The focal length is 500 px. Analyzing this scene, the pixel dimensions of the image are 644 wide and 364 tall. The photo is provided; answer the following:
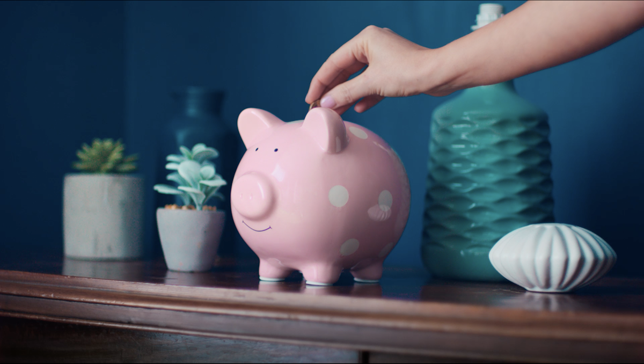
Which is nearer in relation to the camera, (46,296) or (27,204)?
(46,296)

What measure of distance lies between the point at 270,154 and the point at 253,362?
245 millimetres

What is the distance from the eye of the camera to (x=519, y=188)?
2.52 ft

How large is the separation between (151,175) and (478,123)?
94cm

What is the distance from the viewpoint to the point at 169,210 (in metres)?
0.76

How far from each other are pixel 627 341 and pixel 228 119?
1.05m

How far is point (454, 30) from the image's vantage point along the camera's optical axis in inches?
43.0

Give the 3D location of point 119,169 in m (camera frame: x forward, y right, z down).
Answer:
(0.97, -0.39, -0.02)

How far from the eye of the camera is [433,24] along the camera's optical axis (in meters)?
1.11

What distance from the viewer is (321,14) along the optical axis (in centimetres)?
121

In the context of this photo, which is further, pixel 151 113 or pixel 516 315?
pixel 151 113

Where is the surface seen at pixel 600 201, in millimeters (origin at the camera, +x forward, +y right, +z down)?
(970, 536, 38)

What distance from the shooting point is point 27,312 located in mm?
624

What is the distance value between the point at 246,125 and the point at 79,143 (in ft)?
2.49

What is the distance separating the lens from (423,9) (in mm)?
1125

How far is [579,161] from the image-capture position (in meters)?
1.00

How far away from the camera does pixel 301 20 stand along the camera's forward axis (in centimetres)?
123

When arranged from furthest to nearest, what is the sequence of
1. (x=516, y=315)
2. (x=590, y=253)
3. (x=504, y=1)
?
(x=504, y=1) > (x=590, y=253) > (x=516, y=315)

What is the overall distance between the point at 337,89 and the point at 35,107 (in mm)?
817

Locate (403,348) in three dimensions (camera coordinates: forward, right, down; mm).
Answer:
(468, 76, 154)

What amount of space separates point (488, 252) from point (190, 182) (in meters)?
0.47

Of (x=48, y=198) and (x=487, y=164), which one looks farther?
(x=48, y=198)

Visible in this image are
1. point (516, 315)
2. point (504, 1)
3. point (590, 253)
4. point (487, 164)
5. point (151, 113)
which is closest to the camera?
point (516, 315)
